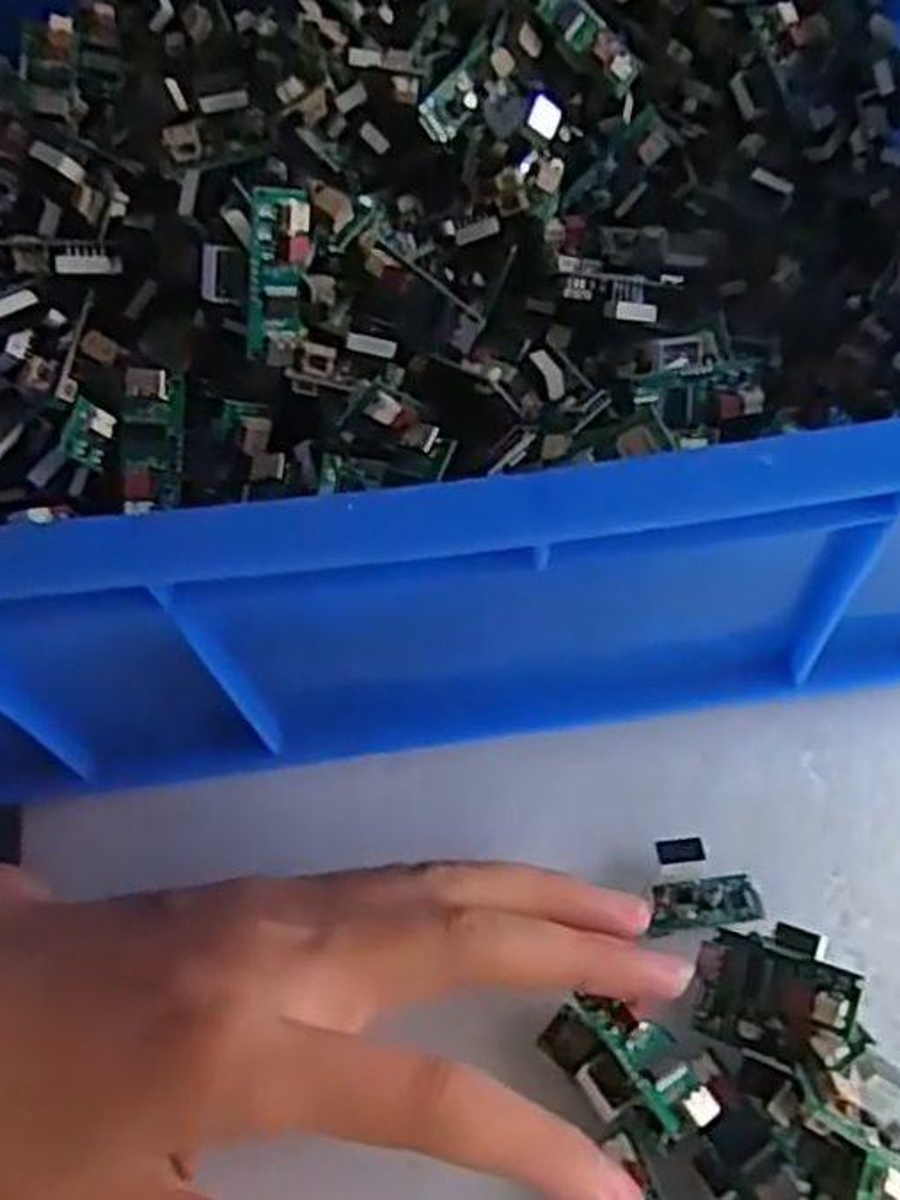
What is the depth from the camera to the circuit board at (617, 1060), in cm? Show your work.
Opposite edges: (550, 1019), (711, 1124)
Physical size across the line of sight ≈ 4.5 cm
Size in the image = √((711 − 550)² + (1124 − 1019)²) = 192 px
Focal length ≈ 1080 px
Depth = focal length × physical size ÷ size in the image = 1080 × 4.5 ÷ 192 = 25.3 cm
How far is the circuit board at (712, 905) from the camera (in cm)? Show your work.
Opposite edges: (647, 927), (764, 909)
Physical size across the line of sight ≈ 3.0 cm
Size in the image = √((764 − 647)² + (927 − 909)²) = 118 px
Depth = focal length × physical size ÷ size in the image = 1080 × 3.0 ÷ 118 = 27.5 cm
